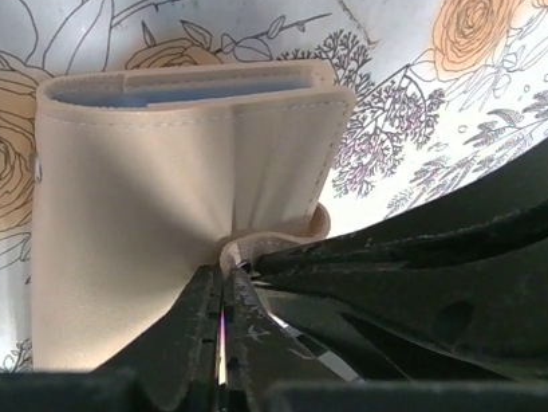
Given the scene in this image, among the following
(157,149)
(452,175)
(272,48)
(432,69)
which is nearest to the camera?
(157,149)

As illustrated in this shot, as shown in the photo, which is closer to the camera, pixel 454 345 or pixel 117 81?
pixel 454 345

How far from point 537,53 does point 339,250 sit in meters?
0.134

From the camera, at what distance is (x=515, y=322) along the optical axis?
0.080 meters

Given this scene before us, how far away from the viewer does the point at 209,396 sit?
77mm

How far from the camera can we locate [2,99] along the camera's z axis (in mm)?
104

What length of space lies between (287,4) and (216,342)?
79 millimetres

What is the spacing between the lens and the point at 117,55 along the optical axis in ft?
0.373

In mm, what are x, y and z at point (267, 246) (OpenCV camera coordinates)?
(-2, 10, 149)

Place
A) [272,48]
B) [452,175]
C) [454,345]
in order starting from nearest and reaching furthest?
[454,345], [272,48], [452,175]

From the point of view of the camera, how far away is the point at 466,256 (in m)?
0.103

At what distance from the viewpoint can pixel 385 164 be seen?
0.198 metres

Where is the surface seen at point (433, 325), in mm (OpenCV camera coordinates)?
(26, 20, 97)

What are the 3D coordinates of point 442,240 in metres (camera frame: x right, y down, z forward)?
(0.030, 0.006, 0.107)

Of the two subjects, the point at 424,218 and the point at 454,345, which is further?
the point at 424,218

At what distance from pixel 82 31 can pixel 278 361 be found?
0.070m

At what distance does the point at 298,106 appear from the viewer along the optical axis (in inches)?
5.09

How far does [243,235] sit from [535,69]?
0.470 feet

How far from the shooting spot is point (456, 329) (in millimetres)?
92

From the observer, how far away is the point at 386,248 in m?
0.119

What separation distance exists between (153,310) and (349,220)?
88 millimetres
